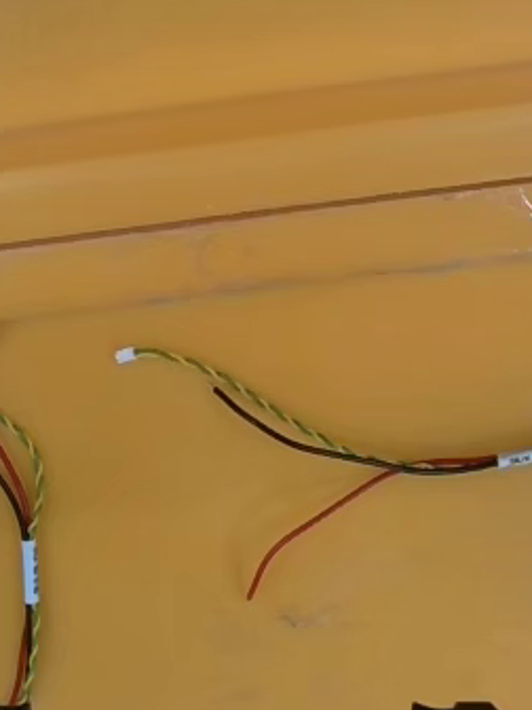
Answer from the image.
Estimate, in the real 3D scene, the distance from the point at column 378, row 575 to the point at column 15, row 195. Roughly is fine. Looks like 17 cm.
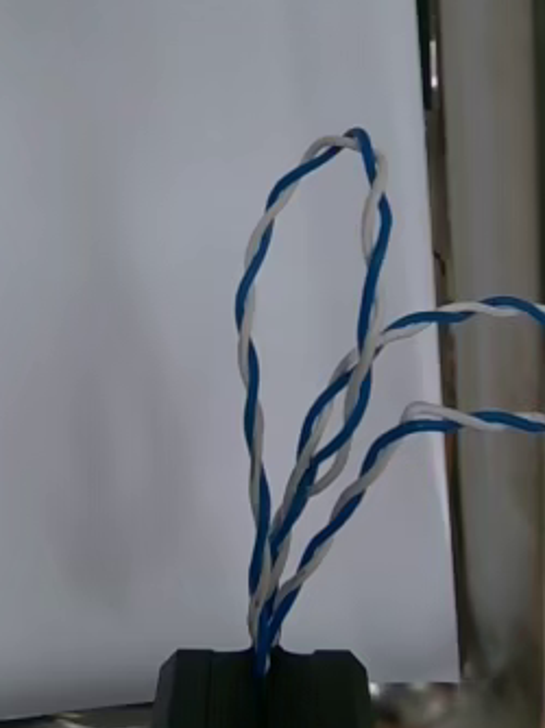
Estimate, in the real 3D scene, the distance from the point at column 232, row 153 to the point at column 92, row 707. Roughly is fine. Looks like 13 cm.
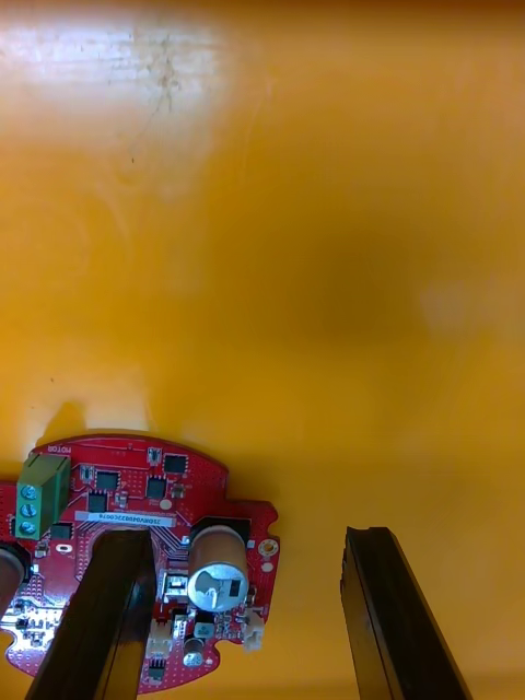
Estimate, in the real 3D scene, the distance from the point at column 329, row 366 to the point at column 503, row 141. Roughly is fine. Looks like 6 cm.
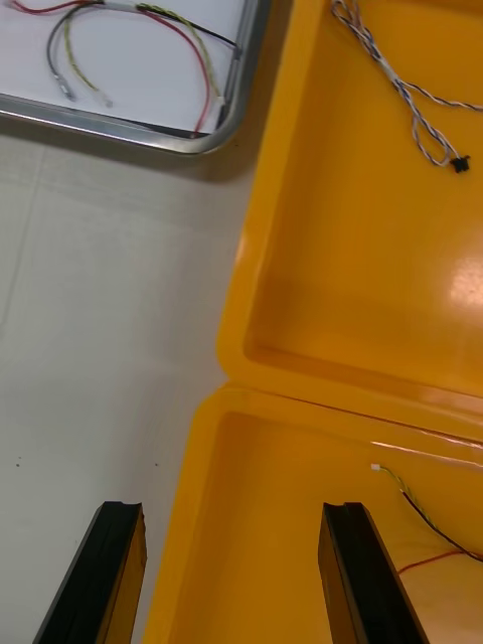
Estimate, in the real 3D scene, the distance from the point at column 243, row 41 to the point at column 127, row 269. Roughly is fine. Looks like 19 cm.
